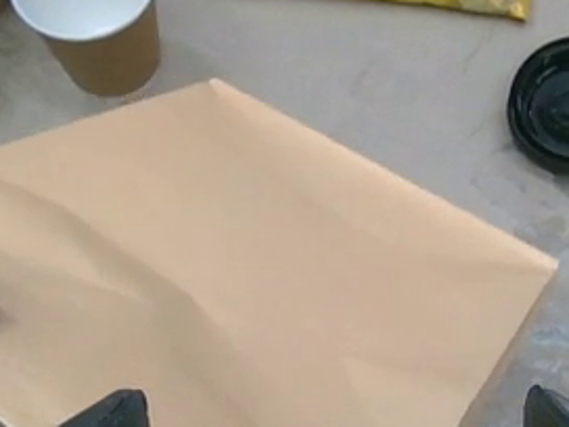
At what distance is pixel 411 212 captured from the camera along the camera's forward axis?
1.333 feet

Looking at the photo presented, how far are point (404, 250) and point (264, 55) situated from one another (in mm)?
264

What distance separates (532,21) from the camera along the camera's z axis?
1.997ft

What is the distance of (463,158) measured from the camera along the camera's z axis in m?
0.564

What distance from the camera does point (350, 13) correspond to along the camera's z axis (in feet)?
2.023

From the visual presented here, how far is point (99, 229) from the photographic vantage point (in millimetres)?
298

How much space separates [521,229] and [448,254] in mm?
172

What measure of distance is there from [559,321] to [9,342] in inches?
14.74

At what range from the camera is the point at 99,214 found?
305 mm

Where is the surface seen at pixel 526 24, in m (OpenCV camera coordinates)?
(0.177, -0.137, 0.608)

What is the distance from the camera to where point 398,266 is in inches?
14.68

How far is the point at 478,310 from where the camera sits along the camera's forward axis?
0.357m

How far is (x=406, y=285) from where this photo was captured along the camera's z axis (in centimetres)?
36.2

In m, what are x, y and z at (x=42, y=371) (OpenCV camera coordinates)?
(-0.068, 0.045, 0.233)

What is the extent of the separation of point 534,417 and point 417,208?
0.280 meters

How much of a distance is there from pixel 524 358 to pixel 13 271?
0.340 metres

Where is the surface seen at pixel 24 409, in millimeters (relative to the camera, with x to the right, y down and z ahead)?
(-68, 52, 217)
